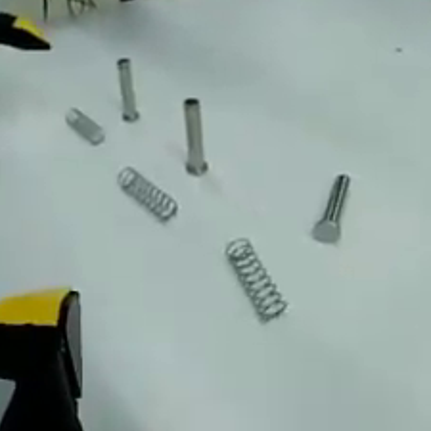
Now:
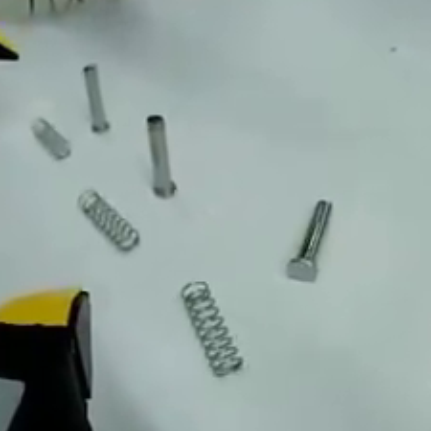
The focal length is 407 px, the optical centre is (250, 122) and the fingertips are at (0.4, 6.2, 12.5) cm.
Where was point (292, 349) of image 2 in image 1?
[318, 309]
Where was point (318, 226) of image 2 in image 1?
[339, 195]
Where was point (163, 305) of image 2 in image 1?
[204, 265]
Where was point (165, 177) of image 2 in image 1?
[199, 156]
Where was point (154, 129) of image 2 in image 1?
[190, 111]
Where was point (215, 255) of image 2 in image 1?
[249, 221]
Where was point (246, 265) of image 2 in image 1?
[277, 229]
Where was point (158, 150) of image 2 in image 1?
[192, 131]
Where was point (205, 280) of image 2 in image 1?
[247, 238]
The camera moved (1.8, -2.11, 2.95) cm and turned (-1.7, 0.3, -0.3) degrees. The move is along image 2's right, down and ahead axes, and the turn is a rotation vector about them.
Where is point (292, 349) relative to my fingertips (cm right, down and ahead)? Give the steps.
Same point in image 1: (318, 309)
Lens distortion: too large to triangulate
Depth ~ 17.9 cm
Right of the camera ~ 2.1 cm
Down from the camera ~ 11.3 cm
Offset = (right, down, depth) - fingertips = (2.1, 11.3, 17.9) - (0.4, 6.2, 12.5) = (1.7, 5.1, 5.4) cm
Between the fingers? no
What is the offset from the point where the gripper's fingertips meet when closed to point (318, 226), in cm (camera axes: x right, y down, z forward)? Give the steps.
Same point in image 1: (339, 195)
Lens distortion: small
With the camera's turn undone = (339, 195) rotated by (1.7, -0.3, 0.3) degrees = (336, 183)
Disparity in y = 183 - 226 = -43 px
Pixels from centre = 183 - 122 = 61 px
Depth = (focal length * move down - pixels from centre * move ahead) / disparity = (407 * (-2.11) - 61 * 2.95) / (-43) = (-858.77 - 179.95) / (-43) = -1038.72 / (-43) = 24.2 cm
Right of the camera ~ 4.2 cm
Down from the camera ~ 6.4 cm
Offset = (right, down, depth) - fingertips = (4.2, 6.4, 24.2) - (0.4, 6.2, 12.5) = (3.8, 0.2, 11.7) cm
Between the fingers? no
